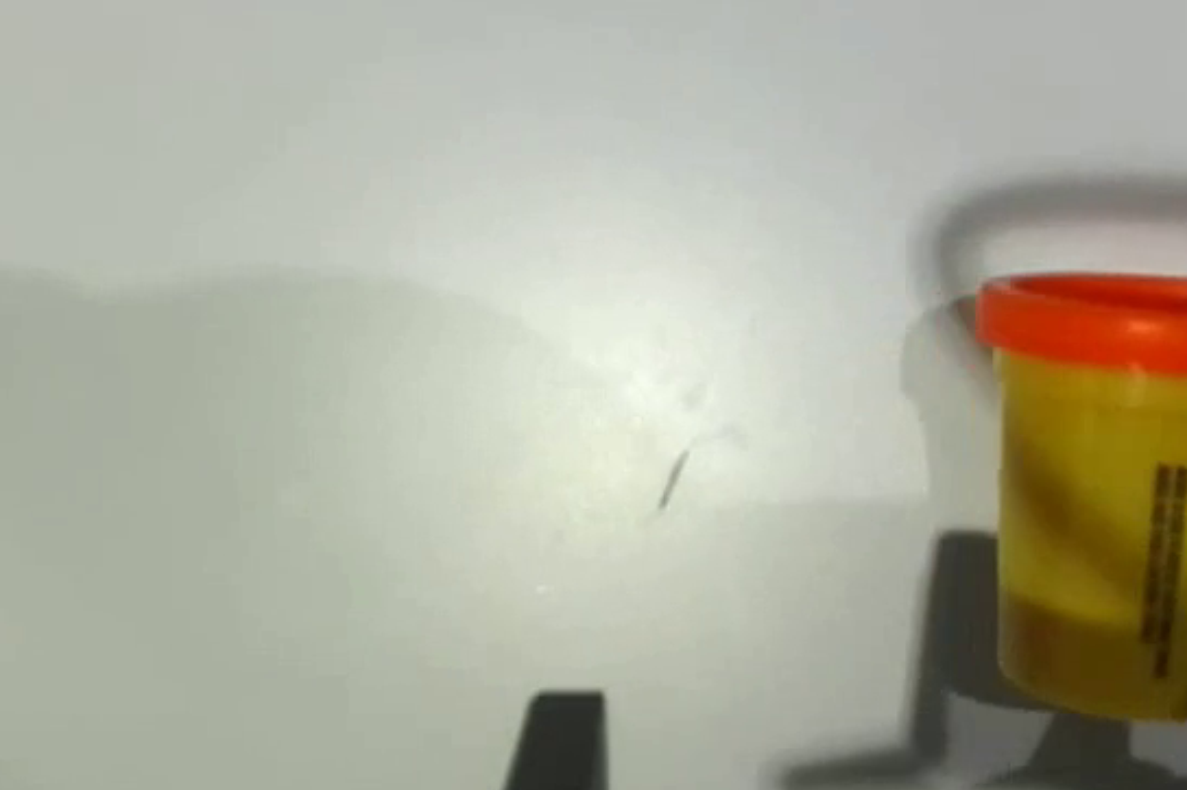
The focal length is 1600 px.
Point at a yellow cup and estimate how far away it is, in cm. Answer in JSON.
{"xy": [1172, 372], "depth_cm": 19.9}
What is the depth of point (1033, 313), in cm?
20.8
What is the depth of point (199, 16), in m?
0.27
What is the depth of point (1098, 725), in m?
0.26
